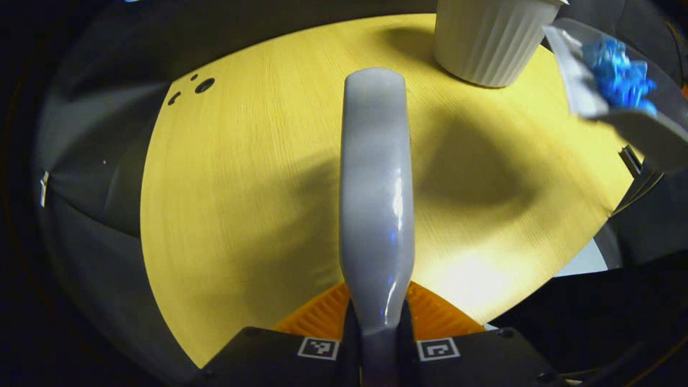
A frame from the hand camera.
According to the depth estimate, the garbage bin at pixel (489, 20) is 17.1 cm from the camera.
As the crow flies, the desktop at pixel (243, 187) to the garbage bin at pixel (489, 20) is 40.7 cm.
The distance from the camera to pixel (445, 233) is 22.4 cm.
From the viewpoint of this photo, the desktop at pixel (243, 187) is 27.5 cm away.
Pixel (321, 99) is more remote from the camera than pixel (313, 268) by 9.2 cm.
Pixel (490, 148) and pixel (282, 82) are 35.4 cm apart.
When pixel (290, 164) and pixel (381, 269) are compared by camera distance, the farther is pixel (290, 164).
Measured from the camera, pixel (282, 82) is 35.2 cm away.
